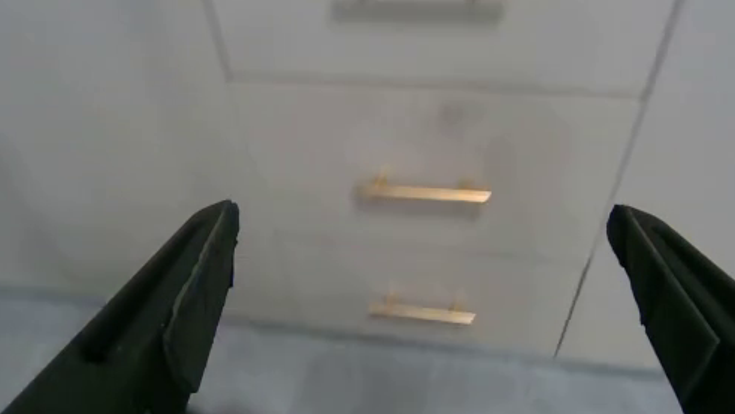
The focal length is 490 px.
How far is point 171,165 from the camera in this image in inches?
24.90

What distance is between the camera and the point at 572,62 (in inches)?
17.49

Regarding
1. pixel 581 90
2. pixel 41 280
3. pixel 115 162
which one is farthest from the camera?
pixel 41 280

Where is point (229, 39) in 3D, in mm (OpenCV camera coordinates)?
(-136, -164, 495)

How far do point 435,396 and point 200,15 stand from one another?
620 millimetres

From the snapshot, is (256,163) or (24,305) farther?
(24,305)

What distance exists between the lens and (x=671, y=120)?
46.3 centimetres

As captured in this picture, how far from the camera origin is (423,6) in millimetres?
437

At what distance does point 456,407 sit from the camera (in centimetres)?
74.7

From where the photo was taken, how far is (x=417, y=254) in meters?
0.660

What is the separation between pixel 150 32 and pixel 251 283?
0.401 m

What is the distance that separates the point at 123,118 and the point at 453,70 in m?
0.391

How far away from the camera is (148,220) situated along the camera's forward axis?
72.1cm

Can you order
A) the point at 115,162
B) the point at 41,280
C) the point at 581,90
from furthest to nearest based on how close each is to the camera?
the point at 41,280 → the point at 115,162 → the point at 581,90

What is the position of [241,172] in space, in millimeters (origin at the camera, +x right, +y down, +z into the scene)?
(-156, -42, 615)

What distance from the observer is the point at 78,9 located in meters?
0.507

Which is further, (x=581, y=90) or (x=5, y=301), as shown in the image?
(x=5, y=301)

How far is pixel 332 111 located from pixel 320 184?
4.22 inches

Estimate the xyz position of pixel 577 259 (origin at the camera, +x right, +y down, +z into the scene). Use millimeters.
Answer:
(267, 67, 610)

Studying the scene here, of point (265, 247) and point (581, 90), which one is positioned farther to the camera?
point (265, 247)

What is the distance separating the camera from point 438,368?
80.1 centimetres

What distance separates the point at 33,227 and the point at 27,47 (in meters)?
0.357

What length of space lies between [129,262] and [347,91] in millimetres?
516
